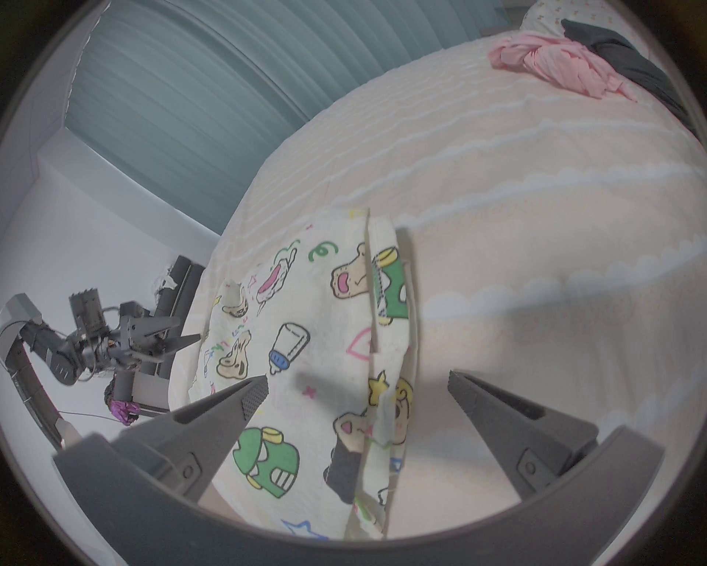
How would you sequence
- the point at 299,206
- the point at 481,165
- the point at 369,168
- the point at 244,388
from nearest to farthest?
the point at 244,388 → the point at 481,165 → the point at 369,168 → the point at 299,206

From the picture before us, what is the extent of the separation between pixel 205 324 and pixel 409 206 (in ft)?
1.488

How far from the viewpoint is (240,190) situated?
1.488 m

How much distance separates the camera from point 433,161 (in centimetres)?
16.5

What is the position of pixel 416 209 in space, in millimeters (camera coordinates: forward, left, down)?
(152, -54, -63)

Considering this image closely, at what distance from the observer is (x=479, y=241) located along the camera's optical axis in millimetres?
109

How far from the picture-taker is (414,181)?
0.554ft

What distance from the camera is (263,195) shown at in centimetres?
53.2

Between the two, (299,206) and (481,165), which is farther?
(299,206)

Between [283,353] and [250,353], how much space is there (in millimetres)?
39

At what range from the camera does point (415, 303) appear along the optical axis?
12.0 cm

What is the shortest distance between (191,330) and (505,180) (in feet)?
2.328

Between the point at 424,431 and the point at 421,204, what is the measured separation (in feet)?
0.537

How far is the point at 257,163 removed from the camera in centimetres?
128.7

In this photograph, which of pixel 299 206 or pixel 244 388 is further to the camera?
pixel 299 206

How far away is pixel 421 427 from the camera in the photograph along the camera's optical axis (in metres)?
0.085

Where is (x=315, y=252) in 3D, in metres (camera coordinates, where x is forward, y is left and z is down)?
(0.135, 0.027, -0.022)

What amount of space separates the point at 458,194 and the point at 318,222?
11.6cm

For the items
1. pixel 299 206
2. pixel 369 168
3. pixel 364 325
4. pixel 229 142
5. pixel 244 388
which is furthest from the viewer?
pixel 229 142

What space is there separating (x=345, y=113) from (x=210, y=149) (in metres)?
1.359

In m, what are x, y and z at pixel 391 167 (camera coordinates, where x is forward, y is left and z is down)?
(0.202, -0.045, -0.136)

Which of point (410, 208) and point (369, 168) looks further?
point (369, 168)

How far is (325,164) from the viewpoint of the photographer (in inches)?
13.12
